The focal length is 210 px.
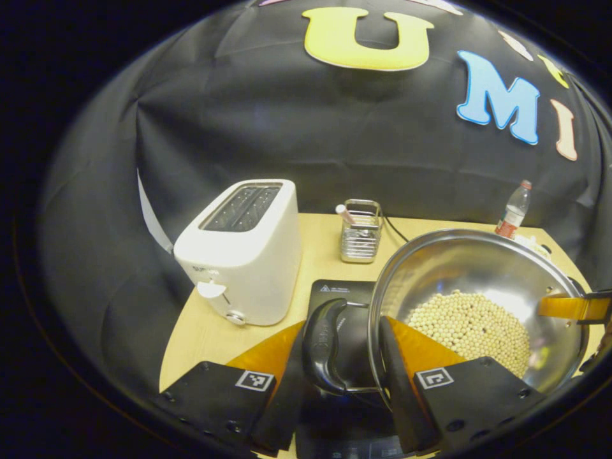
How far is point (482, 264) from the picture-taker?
190mm

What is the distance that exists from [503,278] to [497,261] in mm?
34

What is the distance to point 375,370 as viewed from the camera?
87mm

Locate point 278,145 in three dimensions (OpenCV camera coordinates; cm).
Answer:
(-7.4, -23.2, 46.0)

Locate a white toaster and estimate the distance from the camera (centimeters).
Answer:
(246,252), 21.2 centimeters

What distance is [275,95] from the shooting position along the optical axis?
372 millimetres

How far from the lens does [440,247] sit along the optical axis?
0.638 feet

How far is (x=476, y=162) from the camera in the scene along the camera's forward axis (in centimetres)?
38.2

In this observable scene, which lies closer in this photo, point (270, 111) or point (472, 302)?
point (472, 302)

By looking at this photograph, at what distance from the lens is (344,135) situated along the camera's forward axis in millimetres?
425

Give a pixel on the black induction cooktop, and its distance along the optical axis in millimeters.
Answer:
(359, 353), 185 millimeters

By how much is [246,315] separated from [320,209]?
15.42 inches

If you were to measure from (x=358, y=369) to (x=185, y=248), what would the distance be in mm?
253

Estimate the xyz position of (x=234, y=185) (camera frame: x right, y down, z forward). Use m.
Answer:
(-0.143, -0.098, 0.378)

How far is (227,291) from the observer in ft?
0.76

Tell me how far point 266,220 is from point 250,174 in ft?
1.05

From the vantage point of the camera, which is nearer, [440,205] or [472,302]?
[472,302]

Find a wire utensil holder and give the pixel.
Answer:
(361, 233)

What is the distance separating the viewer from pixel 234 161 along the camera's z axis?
1.644ft

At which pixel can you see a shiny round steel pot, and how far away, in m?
[475,268], 0.194 m
